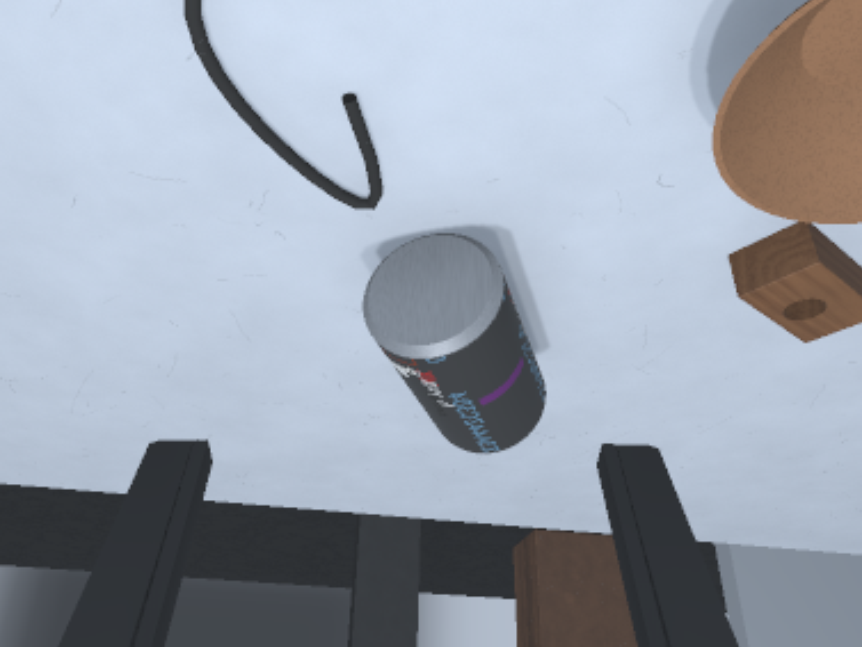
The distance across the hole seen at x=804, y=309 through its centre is 2.0 cm.
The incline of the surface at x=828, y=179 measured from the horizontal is 48°.
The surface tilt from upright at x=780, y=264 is 1°.
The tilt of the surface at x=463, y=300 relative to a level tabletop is 90°.
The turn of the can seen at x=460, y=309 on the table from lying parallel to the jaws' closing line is 72°.
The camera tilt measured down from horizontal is 30°.
